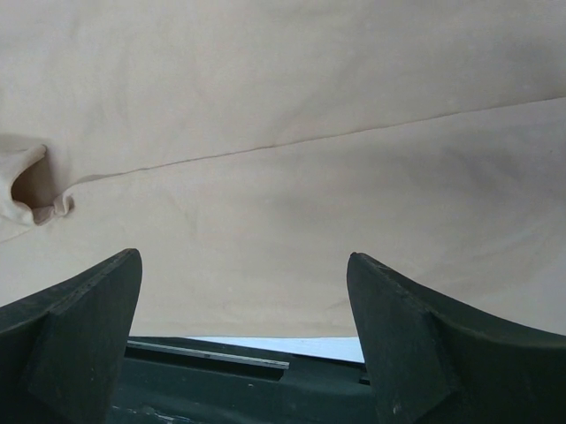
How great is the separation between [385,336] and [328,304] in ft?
0.46

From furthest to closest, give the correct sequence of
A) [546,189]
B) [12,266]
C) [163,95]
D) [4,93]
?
1. [12,266]
2. [4,93]
3. [163,95]
4. [546,189]

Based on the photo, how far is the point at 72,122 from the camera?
23.9 cm

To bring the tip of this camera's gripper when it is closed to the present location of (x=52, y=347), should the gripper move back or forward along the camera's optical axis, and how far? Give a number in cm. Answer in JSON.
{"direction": "back", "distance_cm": 7.1}

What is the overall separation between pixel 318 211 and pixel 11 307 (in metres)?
0.17

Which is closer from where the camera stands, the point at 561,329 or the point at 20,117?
the point at 561,329

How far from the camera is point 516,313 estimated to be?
22.5 centimetres

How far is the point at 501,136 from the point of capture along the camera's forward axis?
0.19m

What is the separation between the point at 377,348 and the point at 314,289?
0.13 m

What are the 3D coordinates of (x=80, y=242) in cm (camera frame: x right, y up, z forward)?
(-15.1, -2.3, 27.5)

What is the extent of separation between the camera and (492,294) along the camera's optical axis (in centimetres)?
22.4

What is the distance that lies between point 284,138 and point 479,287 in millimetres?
138

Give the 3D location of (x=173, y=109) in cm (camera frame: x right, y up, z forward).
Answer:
(-6.4, 6.1, 22.1)

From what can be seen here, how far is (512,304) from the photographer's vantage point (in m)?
0.22

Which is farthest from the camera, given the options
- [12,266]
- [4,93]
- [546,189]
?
[12,266]

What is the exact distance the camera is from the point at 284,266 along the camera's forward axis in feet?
0.81

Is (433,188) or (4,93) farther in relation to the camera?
(4,93)

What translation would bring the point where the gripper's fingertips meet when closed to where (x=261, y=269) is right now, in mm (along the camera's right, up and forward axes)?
(1, -20, 101)

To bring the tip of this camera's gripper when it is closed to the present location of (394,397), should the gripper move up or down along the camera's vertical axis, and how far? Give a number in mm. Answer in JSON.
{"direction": "down", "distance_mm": 31}

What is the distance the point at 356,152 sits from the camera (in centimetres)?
20.9

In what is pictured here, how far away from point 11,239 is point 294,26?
0.27 metres

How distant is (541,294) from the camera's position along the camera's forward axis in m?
0.22

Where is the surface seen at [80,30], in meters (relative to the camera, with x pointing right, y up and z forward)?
(-0.120, 0.107, 0.215)

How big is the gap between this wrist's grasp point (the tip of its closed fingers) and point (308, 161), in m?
0.09

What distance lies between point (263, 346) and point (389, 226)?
12.7 centimetres

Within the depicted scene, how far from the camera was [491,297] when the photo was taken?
22.4 cm

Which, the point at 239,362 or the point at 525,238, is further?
the point at 239,362
